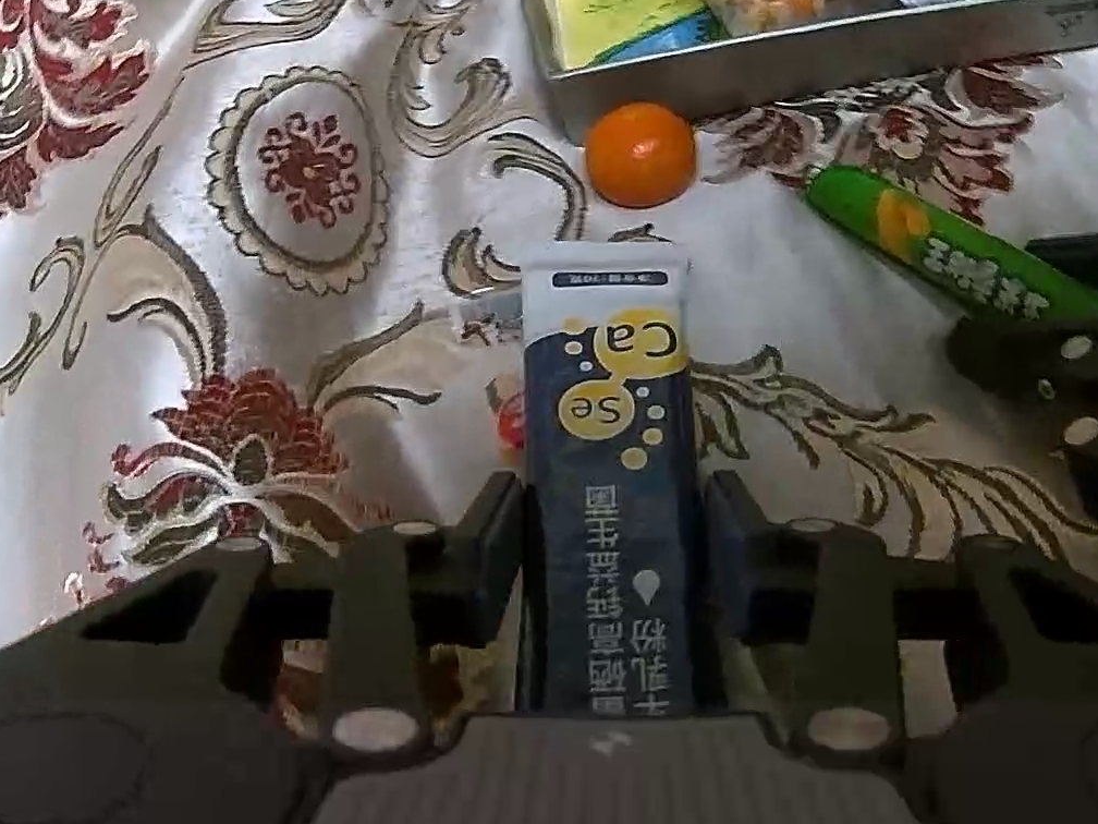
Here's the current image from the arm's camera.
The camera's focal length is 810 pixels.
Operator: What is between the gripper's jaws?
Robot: A dark packet with yellow circles
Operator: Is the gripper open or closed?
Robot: The gripper is partly open, with its jaws on either side of a packet.
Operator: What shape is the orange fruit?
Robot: Round, like a ball
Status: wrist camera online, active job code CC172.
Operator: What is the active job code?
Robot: The active job code is CC172.
Operator: What width must the gripper clear to close on the orange seen at column 639, row 152 in cm?
Robot: 3.3 cm.
